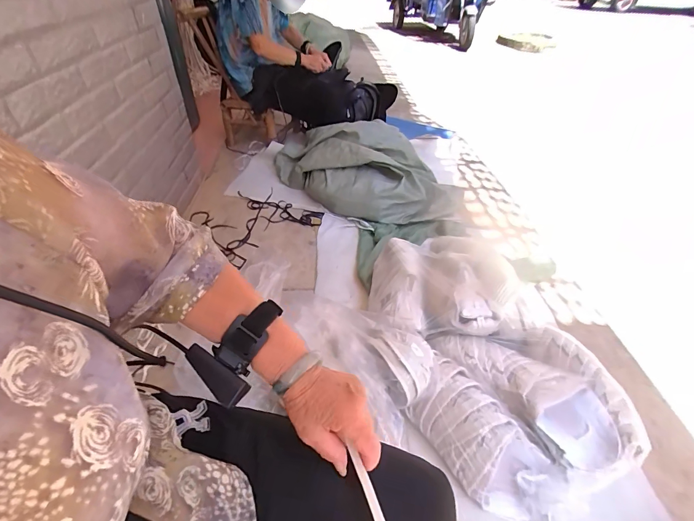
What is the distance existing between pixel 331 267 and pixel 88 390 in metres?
0.999

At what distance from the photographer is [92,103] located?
0.853 meters

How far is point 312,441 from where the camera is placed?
32.2cm

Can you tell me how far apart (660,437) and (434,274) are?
27.62 inches

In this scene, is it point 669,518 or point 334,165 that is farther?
point 334,165

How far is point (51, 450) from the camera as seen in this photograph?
0.166 metres

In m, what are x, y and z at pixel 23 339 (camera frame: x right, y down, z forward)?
(-0.161, 0.039, 0.171)

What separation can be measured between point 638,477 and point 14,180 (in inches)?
43.72

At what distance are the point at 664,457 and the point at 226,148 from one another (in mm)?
2039

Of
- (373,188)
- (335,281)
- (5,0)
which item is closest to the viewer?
(5,0)

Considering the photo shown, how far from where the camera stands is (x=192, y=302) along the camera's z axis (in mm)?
320

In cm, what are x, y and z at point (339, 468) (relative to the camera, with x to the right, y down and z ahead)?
(-0.7, 20.1, 33.2)

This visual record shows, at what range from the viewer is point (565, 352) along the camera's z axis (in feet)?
2.797

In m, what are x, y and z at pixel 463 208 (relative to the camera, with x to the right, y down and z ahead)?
(0.532, -0.237, 1.566)

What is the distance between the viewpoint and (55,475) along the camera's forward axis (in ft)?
0.538

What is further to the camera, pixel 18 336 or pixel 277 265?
pixel 277 265

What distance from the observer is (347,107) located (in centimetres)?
176.6

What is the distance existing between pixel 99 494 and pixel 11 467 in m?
0.046

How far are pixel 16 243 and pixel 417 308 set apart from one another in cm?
80.9

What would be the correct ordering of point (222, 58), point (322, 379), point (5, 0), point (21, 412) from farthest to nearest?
point (222, 58)
point (5, 0)
point (322, 379)
point (21, 412)

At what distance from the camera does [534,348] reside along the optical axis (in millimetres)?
873

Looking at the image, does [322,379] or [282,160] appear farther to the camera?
[282,160]

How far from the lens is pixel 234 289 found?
33.8 cm
